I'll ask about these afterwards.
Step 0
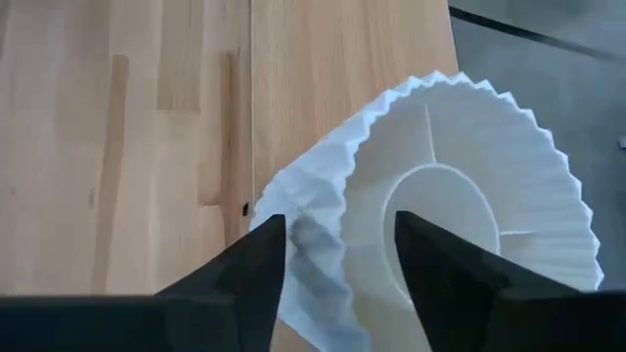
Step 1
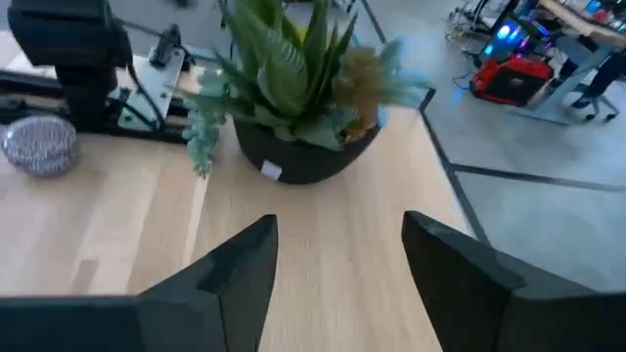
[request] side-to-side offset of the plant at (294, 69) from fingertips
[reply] Left 21 millimeters
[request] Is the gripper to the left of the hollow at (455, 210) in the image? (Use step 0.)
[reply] Yes
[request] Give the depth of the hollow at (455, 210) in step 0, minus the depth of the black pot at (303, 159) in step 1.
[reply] -32 millimeters
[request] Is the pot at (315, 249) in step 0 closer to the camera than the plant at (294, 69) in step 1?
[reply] Yes
